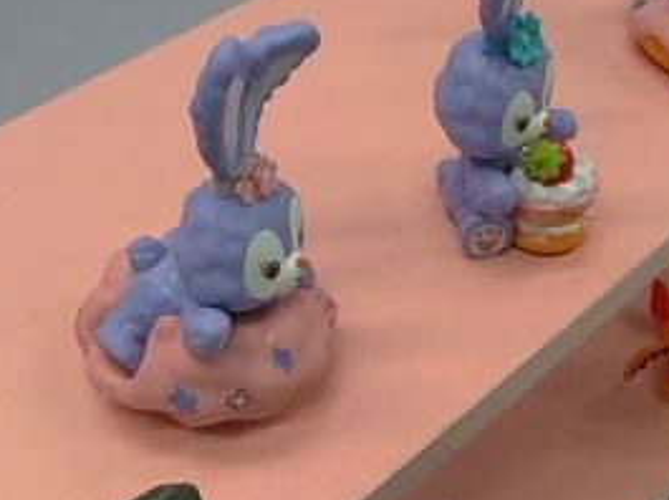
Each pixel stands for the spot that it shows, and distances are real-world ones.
The spot at pixel column 367, row 364 and the spot at pixel column 337, row 468 sit about 3.2 cm from each other.
The camera is separated from the spot at pixel column 261, row 69 by 21.4 cm.
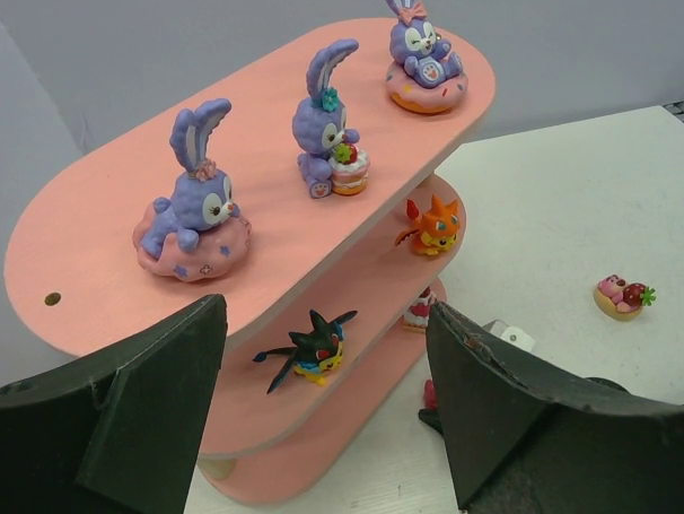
The spot at pixel column 218, row 384 and the spot at pixel column 314, row 486 sit about 21.2 cm from each other.
The camera is separated from the spot at pixel column 248, row 114 by 32.6 cm.
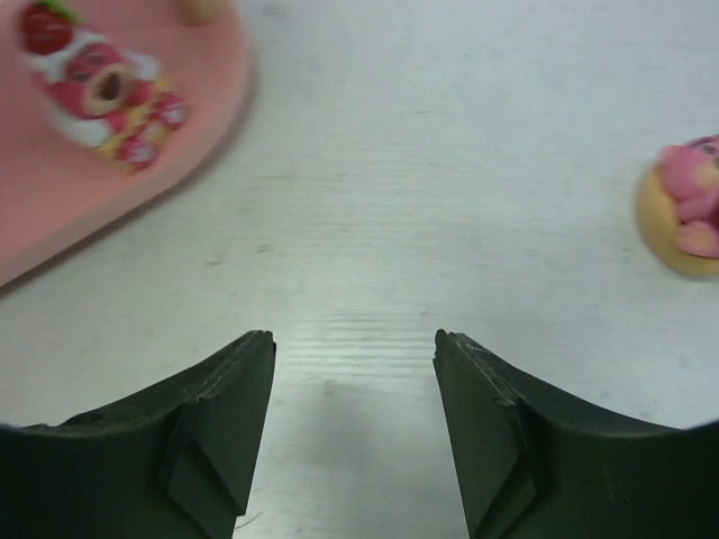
The spot at pixel column 654, row 74 and the spot at pixel column 272, row 57 sit about 22.3 cm from each other.
The camera is separated from the spot at pixel column 574, row 189 by 22.6 cm.
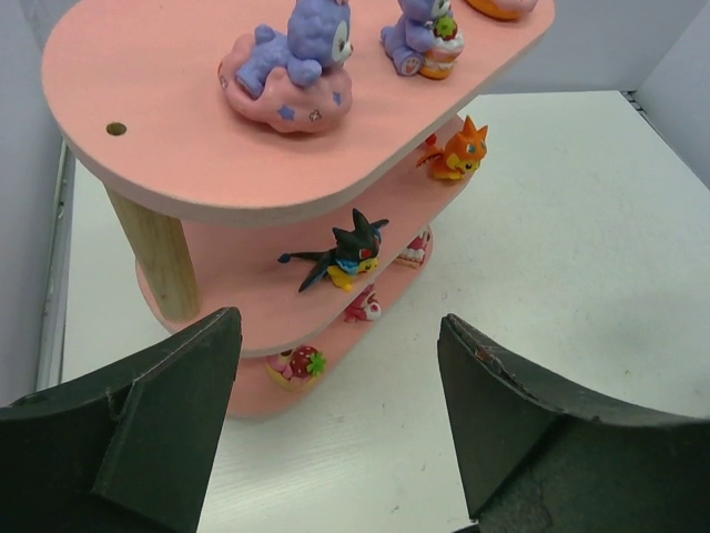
The spot at pixel column 681, row 323 and the spot at pixel column 127, row 89 sit about 75.9 cm from each other.
The camera is separated from the spot at pixel column 176, row 400 by 9.7 cm.
